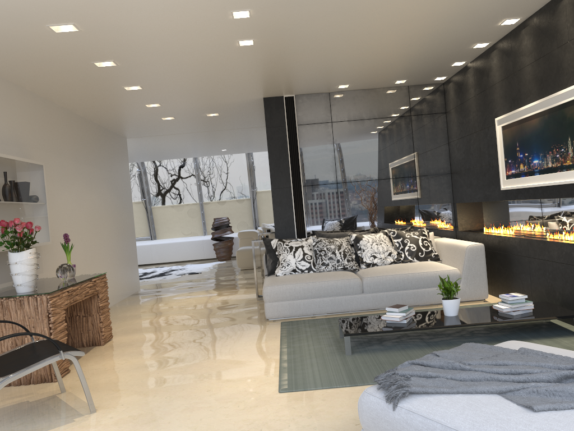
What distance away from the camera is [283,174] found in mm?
7121

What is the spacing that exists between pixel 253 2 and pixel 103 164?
5065 millimetres

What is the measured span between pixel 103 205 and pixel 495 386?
702 cm

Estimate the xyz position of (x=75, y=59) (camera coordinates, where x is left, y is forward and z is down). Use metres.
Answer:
(2.05, 4.83, -1.51)

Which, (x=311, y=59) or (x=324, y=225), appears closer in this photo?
(x=311, y=59)

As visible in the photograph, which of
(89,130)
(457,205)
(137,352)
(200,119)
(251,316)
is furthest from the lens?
(200,119)

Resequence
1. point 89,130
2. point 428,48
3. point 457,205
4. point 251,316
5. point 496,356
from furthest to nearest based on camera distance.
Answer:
point 89,130, point 457,205, point 251,316, point 428,48, point 496,356

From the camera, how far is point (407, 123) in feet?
23.5

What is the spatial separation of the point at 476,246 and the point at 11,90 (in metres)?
5.46

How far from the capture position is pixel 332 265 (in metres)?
6.23

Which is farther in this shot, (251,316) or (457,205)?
(457,205)

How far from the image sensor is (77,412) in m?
3.43

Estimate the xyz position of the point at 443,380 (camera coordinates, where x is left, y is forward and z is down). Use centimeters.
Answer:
(-67, 212, 70)

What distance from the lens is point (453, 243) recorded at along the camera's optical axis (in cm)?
624

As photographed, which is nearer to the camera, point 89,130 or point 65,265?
point 65,265

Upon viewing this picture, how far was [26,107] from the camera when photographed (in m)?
5.64

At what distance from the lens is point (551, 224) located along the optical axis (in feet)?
17.5

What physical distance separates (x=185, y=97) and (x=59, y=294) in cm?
336

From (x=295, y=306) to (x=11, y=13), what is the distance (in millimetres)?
3910

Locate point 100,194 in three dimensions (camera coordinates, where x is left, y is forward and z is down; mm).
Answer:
(2924, 7774, -329)

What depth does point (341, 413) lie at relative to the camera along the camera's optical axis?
3041mm

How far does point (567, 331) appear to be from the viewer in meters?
4.29

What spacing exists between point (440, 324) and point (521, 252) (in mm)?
1693
